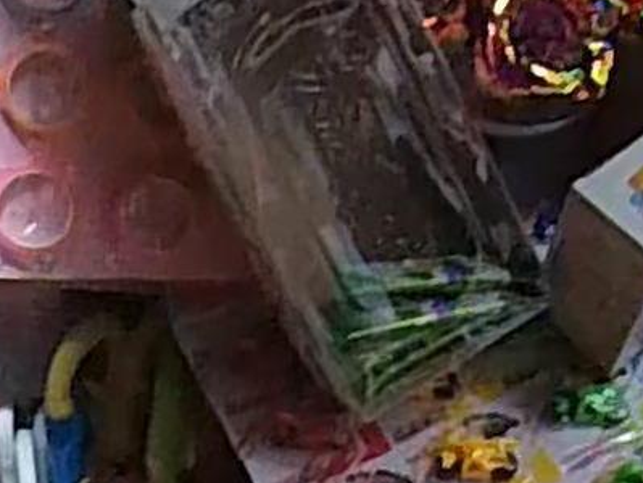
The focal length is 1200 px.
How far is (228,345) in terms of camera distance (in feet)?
2.191

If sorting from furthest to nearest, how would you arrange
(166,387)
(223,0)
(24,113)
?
(166,387) → (24,113) → (223,0)

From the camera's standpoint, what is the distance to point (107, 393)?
2.424 ft

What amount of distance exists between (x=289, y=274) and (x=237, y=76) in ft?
0.326

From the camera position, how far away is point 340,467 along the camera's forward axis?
630 mm

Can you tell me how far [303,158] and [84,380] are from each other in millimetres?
261

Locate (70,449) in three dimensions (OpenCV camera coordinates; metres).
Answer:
(-0.158, 0.131, 0.749)

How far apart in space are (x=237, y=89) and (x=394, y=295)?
133 mm

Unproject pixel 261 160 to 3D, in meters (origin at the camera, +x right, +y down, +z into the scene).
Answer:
(-0.028, -0.039, 0.568)

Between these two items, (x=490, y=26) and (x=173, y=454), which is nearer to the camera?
(x=490, y=26)

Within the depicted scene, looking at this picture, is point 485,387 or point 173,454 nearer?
point 485,387

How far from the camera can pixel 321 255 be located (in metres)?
0.582

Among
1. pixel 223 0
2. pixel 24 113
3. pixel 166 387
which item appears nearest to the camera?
pixel 223 0

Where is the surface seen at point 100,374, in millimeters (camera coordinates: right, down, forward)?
(-137, 82, 738)

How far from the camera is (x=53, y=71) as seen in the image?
61.2 cm

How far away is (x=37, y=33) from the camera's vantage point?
23.92 inches

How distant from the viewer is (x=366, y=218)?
0.588 m

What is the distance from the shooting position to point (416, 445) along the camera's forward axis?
0.635 m

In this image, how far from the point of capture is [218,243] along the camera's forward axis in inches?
25.15

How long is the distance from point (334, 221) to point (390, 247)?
0.118ft

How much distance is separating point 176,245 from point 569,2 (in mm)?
242

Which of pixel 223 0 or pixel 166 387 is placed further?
pixel 166 387

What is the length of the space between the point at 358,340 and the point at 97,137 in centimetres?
17.2
